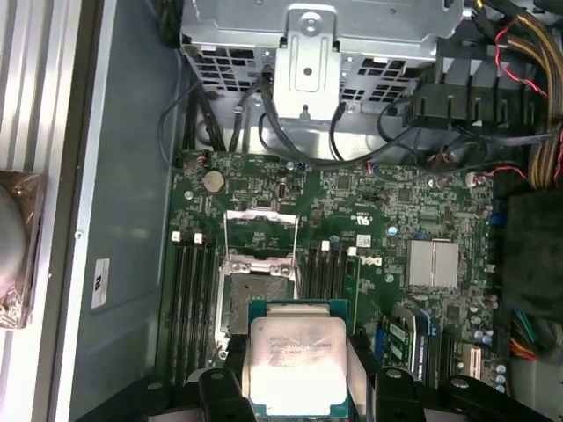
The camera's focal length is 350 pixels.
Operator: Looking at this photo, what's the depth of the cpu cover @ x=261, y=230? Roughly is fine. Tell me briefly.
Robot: About 33 cm from the camera.
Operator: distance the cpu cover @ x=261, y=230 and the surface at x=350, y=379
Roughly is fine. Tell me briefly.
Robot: Just about 20 cm.
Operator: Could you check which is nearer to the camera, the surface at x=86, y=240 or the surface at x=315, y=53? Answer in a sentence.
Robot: The surface at x=86, y=240 is in front.
